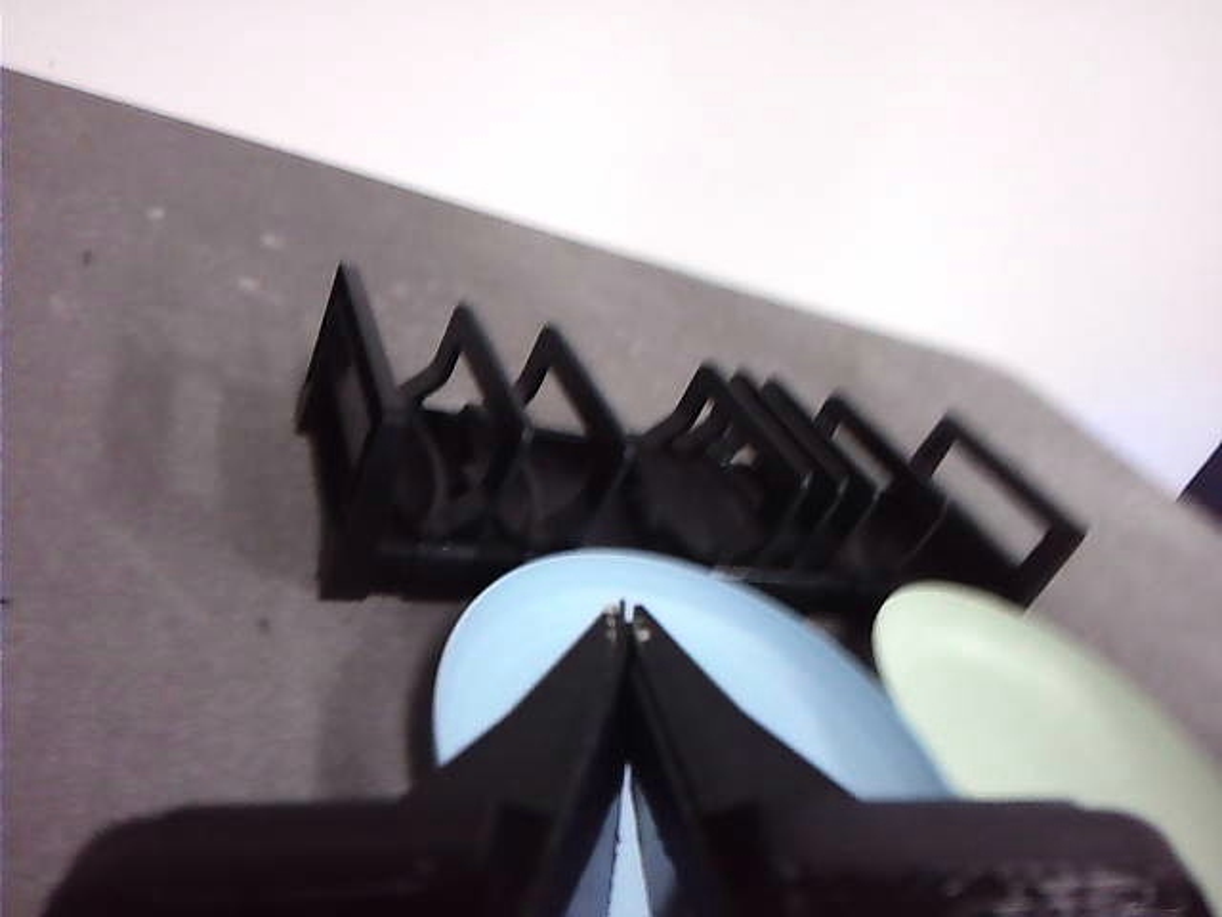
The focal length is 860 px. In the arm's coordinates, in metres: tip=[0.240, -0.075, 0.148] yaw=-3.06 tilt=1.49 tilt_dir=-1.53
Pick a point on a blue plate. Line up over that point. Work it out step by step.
Blue plate: pixel (764, 660)
Going straight down, the gripper lands: below the picture
Gap right in the picture ≈ 0.120 m
Gap up in the picture ≈ 0.189 m
Picture right, in the arm's axes = (cos(yaw), sin(yaw)) = (cos(-3.06), sin(-3.06)) = (-0.997, -0.082)
Picture up, in the arm's axes = (-sin(yaw), cos(yaw)) = (0.082, -0.997)
Move = gap right × picture right + gap up × picture up = 0.120 × (-0.997, -0.082) + 0.189 × (0.082, -0.997) = (-0.104, -0.198) m
Goal = tip + move = (0.240, -0.075) + (-0.104, -0.198) = (0.136, -0.273) m
Length of the move = √((-0.104)² + (-0.198)²) = 0.224 m
Lined up to begin with (within 0.02 m)? 0.224 ≥ 0.02, so no
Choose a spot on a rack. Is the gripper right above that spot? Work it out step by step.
Rack: pixel (650, 480)
Going straight down, the gripper lands: below the picture
Gap right in the picture ≈ 0.061 m
Gap up in the picture ≈ 0.282 m
Picture right, in the arm's axes = (cos(yaw), sin(yaw)) = (cos(-3.06), sin(-3.06)) = (-0.997, -0.082)
Picture up, in the arm's axes = (-sin(yaw), cos(yaw)) = (0.082, -0.997)
Move = gap right × picture right + gap up × picture up = 0.061 × (-0.997, -0.082) + 0.282 × (0.082, -0.997) = (-0.038, -0.286) m
Goal = tip + move = (0.240, -0.075) + (-0.038, -0.286) = (0.202, -0.361) m
Length of the move = √((-0.038)² + (-0.286)²) = 0.289 m
Lined up (within 0.02 m)? 0.289 ≥ 0.02, so no
